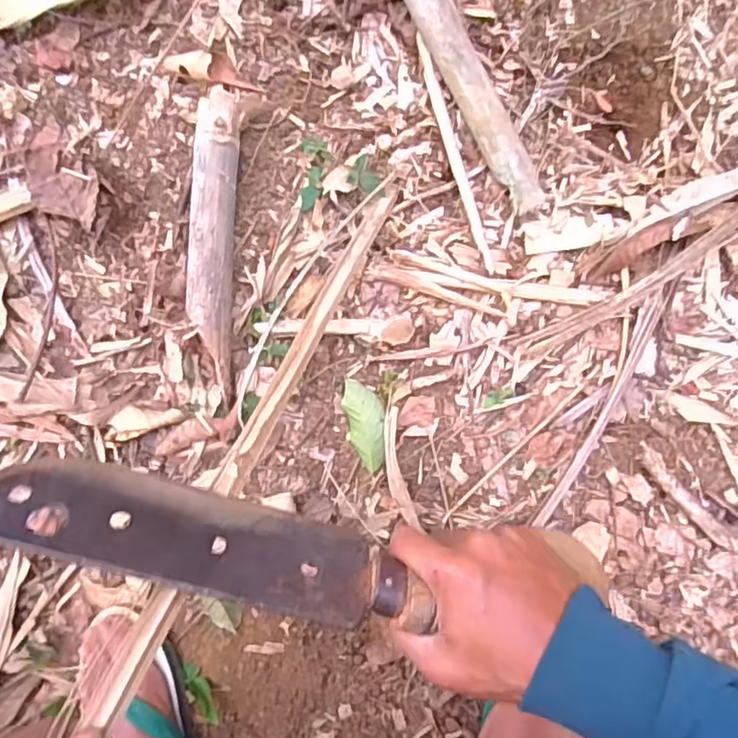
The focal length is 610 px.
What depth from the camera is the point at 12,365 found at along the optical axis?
586 mm

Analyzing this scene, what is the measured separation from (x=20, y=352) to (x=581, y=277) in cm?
52.7

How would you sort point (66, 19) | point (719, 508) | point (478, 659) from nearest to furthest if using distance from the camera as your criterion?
point (478, 659), point (719, 508), point (66, 19)

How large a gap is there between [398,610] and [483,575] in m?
0.053

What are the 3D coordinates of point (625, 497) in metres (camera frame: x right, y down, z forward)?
(0.224, 0.113, 0.533)

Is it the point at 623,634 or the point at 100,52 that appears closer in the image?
the point at 623,634

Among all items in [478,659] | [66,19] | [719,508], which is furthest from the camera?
[66,19]

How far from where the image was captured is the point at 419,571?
0.338 metres

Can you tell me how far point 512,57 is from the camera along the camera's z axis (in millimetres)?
548

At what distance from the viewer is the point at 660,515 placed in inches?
20.83

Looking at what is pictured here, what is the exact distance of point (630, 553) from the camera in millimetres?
532

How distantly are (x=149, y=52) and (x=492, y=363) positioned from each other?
439 mm

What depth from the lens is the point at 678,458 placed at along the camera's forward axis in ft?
1.747

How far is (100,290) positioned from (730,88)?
0.596 metres

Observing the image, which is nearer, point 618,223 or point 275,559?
point 275,559

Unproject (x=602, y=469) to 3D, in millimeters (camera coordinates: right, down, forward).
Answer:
(206, 89, 537)

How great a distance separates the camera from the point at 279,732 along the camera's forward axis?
53.3 cm

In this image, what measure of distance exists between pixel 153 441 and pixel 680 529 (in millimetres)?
477

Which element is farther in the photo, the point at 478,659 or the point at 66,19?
the point at 66,19

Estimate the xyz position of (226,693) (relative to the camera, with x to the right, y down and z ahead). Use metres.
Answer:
(-0.125, 0.285, 0.535)

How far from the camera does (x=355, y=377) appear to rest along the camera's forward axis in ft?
1.833

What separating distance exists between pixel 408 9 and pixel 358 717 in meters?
0.630

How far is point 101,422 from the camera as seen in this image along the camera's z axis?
22.28 inches
